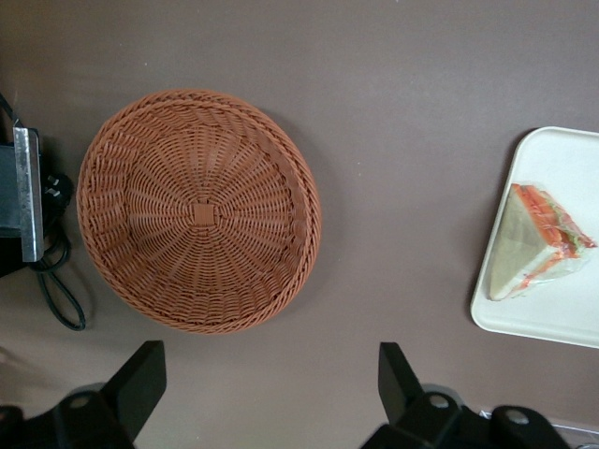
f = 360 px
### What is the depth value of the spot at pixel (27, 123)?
18.4 in.

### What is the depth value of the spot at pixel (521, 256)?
15.6 in.

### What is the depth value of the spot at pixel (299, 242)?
17.2 in.

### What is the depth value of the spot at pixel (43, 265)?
19.7 in.

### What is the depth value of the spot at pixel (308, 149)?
17.6 in.

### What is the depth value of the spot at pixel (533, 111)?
16.5 in.

